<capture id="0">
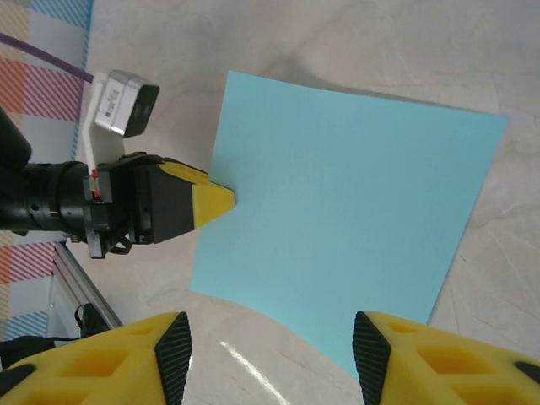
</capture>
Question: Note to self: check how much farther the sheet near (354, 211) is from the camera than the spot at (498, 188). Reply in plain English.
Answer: 5.8 centimeters behind.

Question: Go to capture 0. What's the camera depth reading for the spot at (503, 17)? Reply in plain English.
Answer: The camera is 17.6 centimeters from the spot at (503, 17).

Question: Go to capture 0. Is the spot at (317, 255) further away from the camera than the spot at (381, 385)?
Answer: yes

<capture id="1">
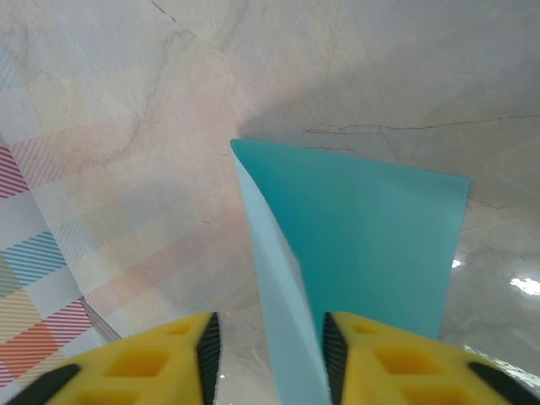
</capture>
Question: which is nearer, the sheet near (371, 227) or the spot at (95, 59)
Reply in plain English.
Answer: The sheet near (371, 227) is closer to the camera.

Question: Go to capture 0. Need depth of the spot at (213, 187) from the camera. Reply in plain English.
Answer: 26.1 centimeters.

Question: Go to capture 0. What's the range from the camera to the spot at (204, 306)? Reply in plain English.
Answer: Somewhere near 35.6 centimeters.

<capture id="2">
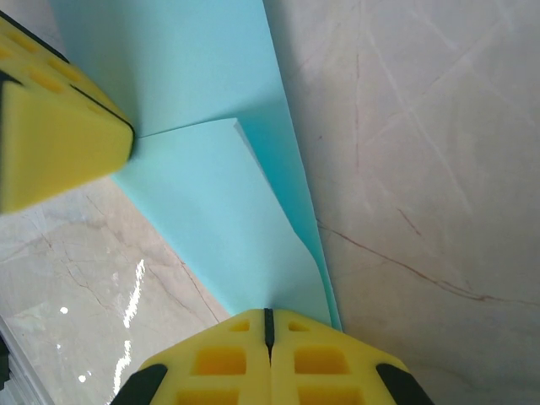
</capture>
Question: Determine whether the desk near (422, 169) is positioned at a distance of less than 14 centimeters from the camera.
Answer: yes

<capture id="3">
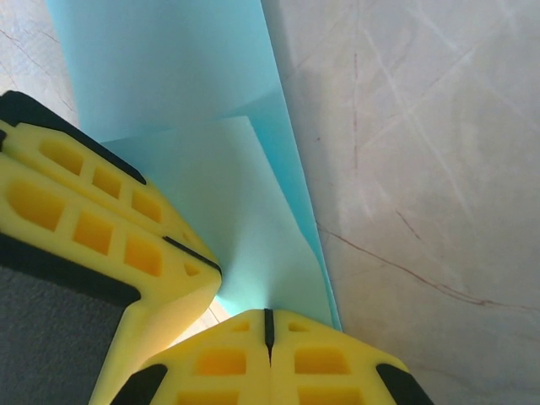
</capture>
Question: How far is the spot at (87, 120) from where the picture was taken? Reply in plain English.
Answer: That's 12.8 centimeters.

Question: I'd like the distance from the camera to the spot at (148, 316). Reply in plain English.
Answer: Around 6.3 centimeters.

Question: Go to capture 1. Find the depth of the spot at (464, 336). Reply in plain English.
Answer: 11.8 centimeters from the camera.

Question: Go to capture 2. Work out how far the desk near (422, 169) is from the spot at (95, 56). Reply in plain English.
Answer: Just about 11.4 centimeters.

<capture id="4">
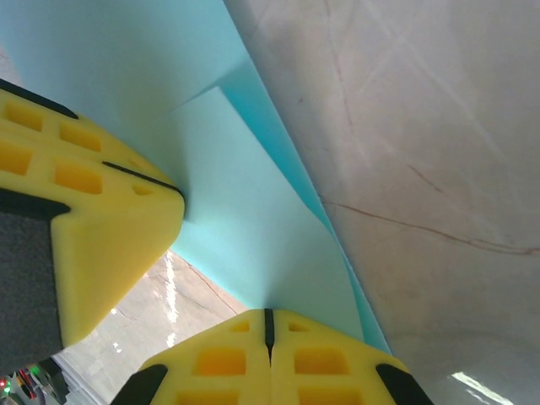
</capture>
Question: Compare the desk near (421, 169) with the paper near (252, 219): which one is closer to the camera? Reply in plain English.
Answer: The desk, it seems.

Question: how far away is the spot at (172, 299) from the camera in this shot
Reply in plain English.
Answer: Around 12.3 centimeters.

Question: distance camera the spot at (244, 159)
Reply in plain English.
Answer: Maybe 7.4 centimeters.

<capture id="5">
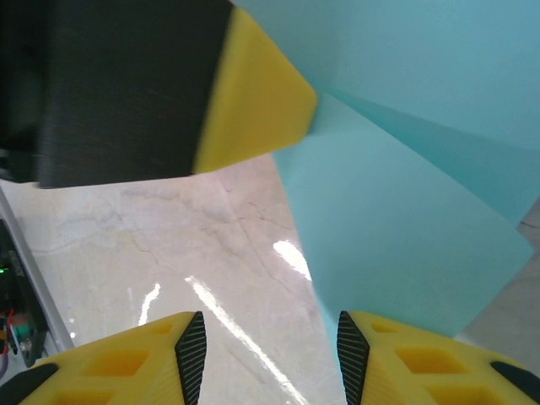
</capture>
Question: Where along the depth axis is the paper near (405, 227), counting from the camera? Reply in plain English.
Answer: It's about 10.0 centimeters away.

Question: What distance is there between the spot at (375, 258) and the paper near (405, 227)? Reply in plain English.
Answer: Just about 1.4 centimeters.

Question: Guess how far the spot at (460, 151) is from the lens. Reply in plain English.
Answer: About 9.5 centimeters.

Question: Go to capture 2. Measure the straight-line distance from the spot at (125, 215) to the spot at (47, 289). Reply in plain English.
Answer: Looks like 11.9 centimeters.

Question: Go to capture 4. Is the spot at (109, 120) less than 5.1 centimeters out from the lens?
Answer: no

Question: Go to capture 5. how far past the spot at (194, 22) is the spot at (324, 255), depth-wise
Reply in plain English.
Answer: Approximately 5.8 centimeters.

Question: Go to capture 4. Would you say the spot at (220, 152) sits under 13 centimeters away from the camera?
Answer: yes

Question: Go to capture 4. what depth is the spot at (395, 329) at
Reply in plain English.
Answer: I'd estimate 7.2 centimeters.

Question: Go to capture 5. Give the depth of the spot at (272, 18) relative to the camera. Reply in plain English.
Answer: That's 13.6 centimeters.

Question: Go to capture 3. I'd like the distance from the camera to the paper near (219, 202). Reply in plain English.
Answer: Somewhere near 9.5 centimeters.

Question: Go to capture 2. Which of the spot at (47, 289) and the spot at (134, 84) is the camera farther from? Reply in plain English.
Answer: The spot at (47, 289) is further away.

